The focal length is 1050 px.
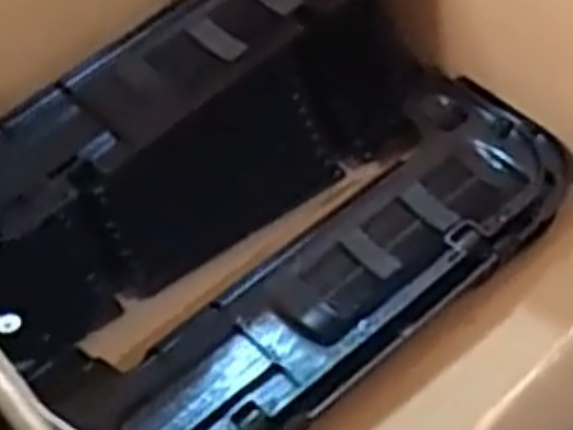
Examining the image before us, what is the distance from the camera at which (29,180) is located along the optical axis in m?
0.84

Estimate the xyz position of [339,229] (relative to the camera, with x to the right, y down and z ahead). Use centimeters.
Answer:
(4.7, 1.2, 91.8)

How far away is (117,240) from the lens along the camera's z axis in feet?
2.85

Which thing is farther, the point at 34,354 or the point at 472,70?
the point at 472,70

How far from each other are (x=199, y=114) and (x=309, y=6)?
0.436 ft

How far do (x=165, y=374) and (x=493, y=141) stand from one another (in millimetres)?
353

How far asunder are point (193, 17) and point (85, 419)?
1.148 ft

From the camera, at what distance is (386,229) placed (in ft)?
2.97

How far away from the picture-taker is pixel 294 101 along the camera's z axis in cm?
91.6

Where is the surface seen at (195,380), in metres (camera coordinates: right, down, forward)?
(-0.072, 0.132, 0.843)

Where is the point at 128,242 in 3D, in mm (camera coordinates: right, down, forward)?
(-130, 22, 876)

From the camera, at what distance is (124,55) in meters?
0.89

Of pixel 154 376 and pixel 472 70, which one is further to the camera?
pixel 472 70

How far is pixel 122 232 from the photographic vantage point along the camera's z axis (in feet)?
2.85

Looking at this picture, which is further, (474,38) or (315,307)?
(474,38)

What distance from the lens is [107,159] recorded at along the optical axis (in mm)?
839

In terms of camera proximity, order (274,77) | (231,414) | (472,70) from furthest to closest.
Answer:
1. (472,70)
2. (274,77)
3. (231,414)

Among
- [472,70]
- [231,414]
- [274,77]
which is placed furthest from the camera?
[472,70]

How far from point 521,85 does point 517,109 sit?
24 mm

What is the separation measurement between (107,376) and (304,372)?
16.4 centimetres

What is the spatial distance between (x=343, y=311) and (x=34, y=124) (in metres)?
0.29

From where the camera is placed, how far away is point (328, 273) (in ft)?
2.92

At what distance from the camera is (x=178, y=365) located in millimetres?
848
